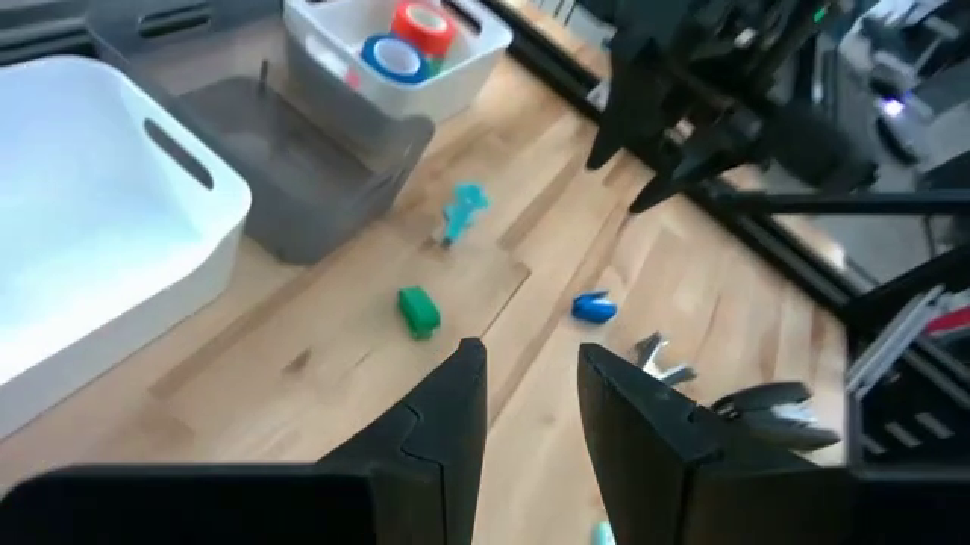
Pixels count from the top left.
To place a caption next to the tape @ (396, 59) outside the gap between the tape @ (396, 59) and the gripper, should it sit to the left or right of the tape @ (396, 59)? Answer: left
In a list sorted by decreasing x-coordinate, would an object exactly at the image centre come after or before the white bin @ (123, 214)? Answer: before
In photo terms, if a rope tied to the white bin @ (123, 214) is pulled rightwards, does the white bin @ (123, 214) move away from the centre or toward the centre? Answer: toward the centre
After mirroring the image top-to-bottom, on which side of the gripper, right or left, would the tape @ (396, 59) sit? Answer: left
